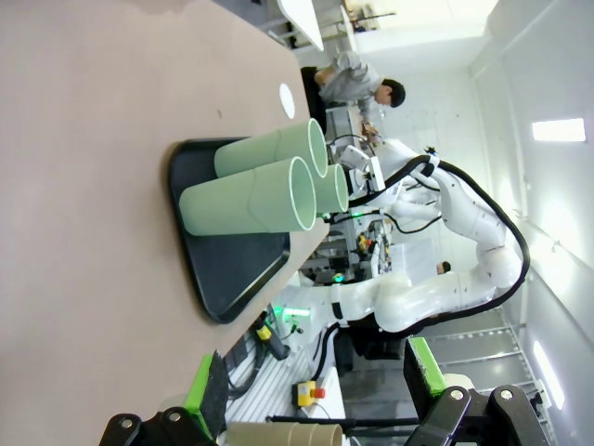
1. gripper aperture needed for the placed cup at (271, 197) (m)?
0.071 m.
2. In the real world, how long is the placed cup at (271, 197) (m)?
0.173 m.
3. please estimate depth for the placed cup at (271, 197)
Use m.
0.355 m.
